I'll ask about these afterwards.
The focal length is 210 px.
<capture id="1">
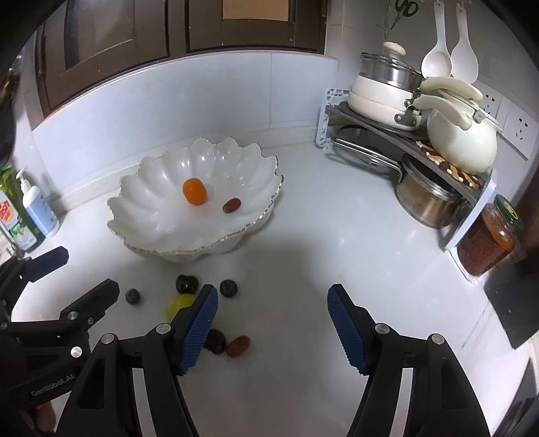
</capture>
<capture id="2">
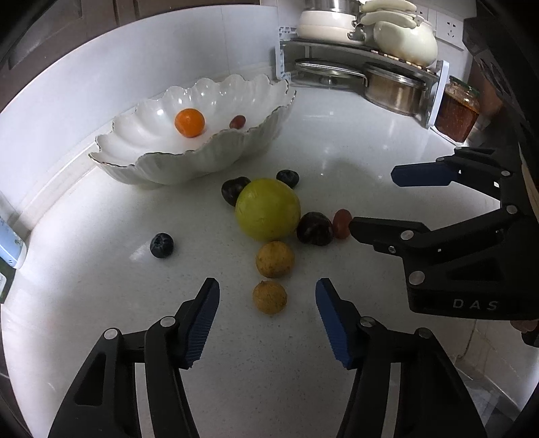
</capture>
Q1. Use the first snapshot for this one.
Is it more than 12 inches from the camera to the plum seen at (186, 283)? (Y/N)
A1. N.

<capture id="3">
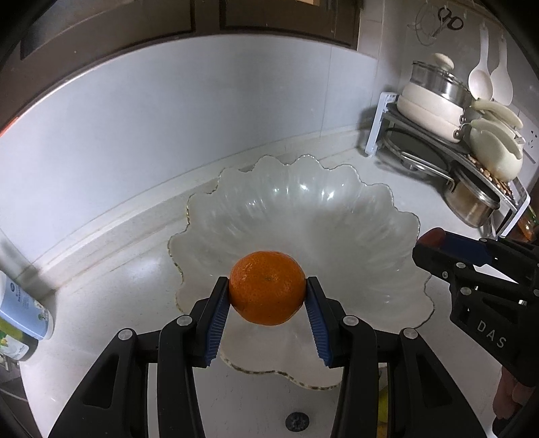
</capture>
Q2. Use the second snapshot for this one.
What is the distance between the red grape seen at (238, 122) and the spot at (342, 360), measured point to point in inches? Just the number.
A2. 11.6

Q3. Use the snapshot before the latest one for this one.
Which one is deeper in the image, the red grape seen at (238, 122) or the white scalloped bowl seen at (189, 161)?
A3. red grape

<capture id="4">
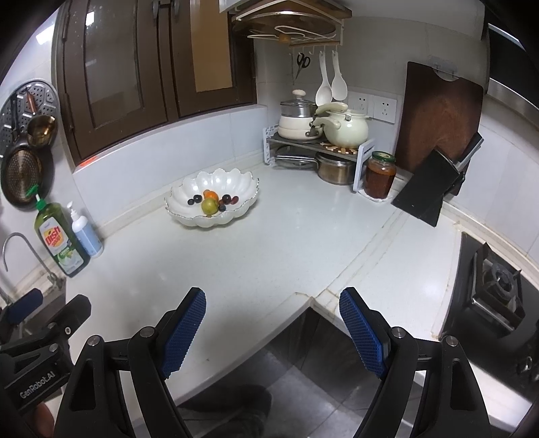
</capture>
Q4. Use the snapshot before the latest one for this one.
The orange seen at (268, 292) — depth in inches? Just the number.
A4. 4.0

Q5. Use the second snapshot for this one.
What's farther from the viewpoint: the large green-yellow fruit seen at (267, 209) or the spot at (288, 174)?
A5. spot at (288, 174)

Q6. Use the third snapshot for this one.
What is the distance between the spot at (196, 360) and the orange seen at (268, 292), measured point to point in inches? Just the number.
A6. 2.0

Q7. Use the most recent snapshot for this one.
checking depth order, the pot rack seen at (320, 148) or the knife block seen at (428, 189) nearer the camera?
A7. knife block

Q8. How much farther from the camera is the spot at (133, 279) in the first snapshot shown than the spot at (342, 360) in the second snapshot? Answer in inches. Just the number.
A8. 7.3

